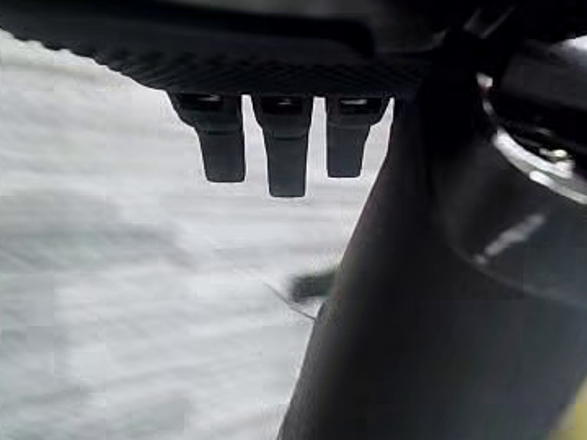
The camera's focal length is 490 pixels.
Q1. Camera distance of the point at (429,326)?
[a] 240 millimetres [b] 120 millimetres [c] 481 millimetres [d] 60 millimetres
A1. d

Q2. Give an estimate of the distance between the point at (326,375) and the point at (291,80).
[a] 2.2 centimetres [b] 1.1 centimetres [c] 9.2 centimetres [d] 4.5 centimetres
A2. d

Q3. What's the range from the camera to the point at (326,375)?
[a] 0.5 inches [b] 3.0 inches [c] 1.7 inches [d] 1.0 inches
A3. b

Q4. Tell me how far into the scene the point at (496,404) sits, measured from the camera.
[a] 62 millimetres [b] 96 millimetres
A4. a

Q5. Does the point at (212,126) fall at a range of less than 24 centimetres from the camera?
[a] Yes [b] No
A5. a

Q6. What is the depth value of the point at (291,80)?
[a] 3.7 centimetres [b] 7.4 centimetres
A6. b

